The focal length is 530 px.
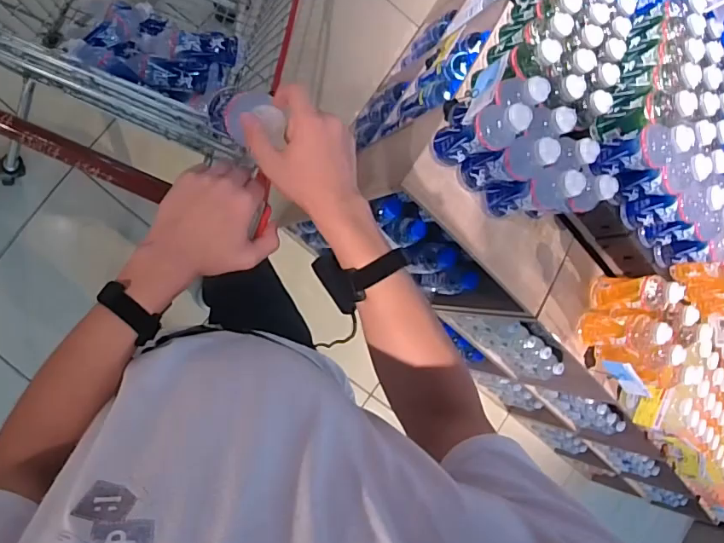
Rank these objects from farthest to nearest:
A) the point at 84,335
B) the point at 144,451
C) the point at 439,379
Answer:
the point at 439,379
the point at 84,335
the point at 144,451

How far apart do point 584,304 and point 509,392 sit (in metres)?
0.738

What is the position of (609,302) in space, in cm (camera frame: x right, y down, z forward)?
(54.0, 8.4, 104.1)

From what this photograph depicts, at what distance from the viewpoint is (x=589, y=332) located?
1.030 metres

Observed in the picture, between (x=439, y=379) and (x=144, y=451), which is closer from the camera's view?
(x=144, y=451)

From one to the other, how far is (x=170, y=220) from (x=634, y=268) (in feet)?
3.108

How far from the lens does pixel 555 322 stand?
1.021 m

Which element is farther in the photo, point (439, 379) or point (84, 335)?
point (439, 379)

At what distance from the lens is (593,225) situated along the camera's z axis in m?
0.959

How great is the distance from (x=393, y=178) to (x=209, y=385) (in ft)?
1.967

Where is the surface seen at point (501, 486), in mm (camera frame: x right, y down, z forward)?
(114, 164, 370)

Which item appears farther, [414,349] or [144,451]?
[414,349]

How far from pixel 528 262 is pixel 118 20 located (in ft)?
3.019

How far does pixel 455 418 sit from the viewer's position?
1.592 feet

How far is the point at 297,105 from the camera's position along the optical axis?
0.509 metres

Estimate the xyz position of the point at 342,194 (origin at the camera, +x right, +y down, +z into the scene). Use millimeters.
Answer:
(-19, -77, 528)

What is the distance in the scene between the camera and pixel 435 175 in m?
0.902

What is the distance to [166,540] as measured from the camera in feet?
0.804

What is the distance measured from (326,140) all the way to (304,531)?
0.368 metres

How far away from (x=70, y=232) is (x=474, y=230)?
1.081 metres

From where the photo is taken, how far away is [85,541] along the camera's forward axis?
0.233 meters

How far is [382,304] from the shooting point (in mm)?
520

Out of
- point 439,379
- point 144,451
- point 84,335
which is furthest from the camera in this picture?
point 439,379
